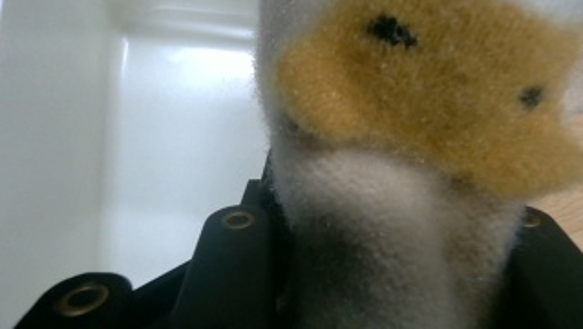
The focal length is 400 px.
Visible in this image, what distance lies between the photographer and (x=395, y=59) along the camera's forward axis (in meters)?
0.066

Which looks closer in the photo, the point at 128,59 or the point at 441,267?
the point at 441,267

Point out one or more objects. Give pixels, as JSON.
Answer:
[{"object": "white bin", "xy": [42, 132]}]

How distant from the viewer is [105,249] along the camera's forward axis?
0.232 meters

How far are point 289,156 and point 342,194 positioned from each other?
0.013 metres

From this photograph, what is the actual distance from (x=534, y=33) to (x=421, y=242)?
1.53 inches

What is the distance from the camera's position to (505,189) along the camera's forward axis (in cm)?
6.4

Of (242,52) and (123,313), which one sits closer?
(123,313)

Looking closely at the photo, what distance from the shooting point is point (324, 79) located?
2.68 inches

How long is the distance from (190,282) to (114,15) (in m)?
0.221

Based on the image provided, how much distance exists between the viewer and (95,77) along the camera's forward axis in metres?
0.229

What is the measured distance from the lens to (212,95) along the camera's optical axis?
24.7 cm

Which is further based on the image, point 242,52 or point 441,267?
point 242,52

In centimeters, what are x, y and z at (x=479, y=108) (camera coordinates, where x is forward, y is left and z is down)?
(6.4, -3.1, -0.9)

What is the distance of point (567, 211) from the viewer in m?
0.274

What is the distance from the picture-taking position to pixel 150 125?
242mm

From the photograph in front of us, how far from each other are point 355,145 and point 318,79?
0.013m

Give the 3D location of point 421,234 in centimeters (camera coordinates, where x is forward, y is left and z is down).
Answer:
(6.6, -2.2, 1.2)
